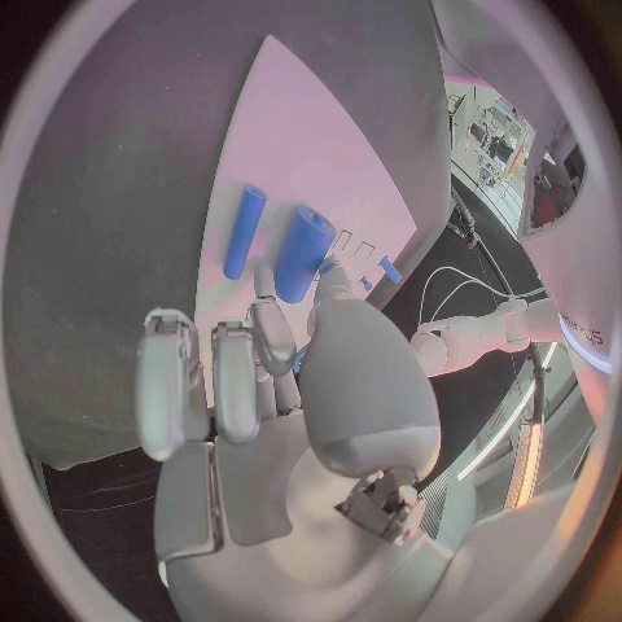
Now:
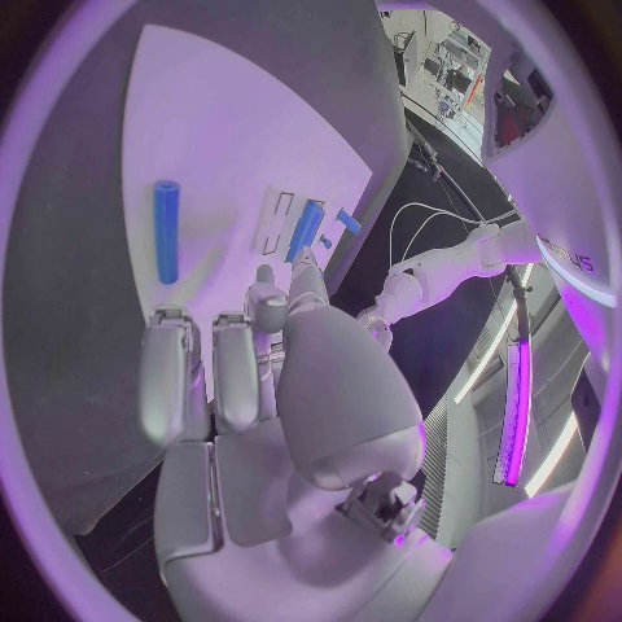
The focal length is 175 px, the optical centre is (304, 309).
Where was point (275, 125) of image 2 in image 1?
[350, 168]
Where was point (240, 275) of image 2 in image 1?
hidden
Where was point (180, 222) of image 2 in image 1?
[256, 225]
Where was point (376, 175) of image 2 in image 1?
[419, 231]
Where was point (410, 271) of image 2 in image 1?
[437, 332]
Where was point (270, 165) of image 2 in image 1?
[339, 202]
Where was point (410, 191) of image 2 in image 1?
[446, 255]
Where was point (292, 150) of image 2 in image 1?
[358, 195]
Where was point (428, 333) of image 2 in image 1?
[443, 400]
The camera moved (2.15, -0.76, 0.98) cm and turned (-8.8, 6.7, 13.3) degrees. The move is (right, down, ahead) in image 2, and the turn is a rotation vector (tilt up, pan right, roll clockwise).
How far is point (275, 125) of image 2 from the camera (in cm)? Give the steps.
Match in image 1: (350, 168)
Lens distortion: too large to triangulate
Depth by eye ≈ 10.0 cm
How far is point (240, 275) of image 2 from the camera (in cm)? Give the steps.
Match in image 1: hidden, so can't triangulate
Depth by eye ≈ 17.3 cm
